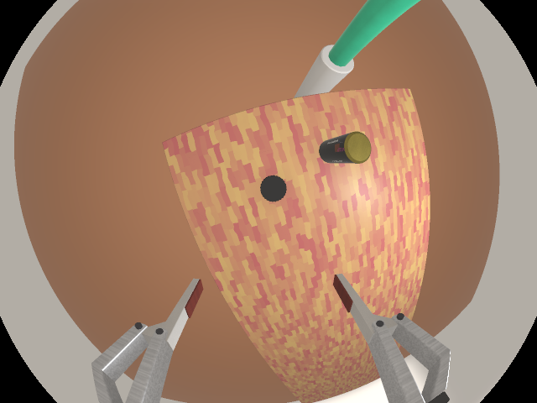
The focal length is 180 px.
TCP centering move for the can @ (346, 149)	right by 13 cm / up by 12 cm
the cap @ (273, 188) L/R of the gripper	right
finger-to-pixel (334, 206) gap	33 cm
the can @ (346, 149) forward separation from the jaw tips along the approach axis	15 cm
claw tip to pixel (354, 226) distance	37 cm
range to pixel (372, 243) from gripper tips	44 cm
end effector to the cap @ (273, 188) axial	27 cm
